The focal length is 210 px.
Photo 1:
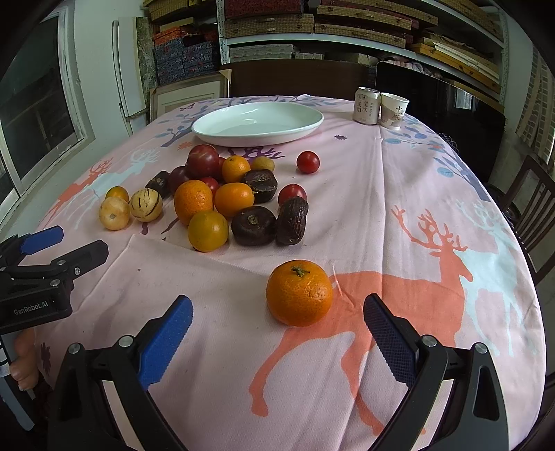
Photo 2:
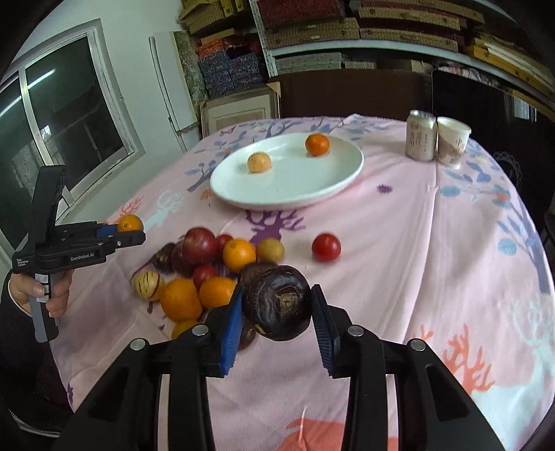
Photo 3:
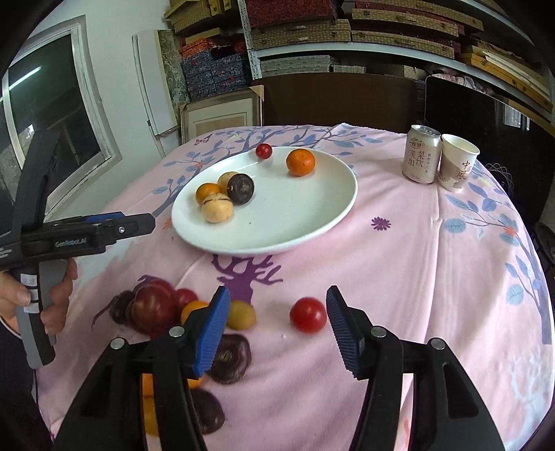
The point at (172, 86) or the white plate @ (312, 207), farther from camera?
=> the point at (172, 86)
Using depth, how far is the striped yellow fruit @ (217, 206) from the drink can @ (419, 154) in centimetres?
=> 31.3 cm
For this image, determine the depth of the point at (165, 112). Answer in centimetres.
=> 115.4 cm
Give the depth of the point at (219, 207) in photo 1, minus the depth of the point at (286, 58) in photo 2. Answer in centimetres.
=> -73.0 cm
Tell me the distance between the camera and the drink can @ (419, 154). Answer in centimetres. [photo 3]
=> 26.4 cm
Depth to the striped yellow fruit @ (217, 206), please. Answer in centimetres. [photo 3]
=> 26.0 cm
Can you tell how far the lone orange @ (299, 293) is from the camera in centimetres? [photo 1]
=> 12.2 cm
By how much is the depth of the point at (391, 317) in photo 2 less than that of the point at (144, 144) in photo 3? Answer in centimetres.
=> 95.5 cm
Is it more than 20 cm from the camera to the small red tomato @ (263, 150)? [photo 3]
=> yep
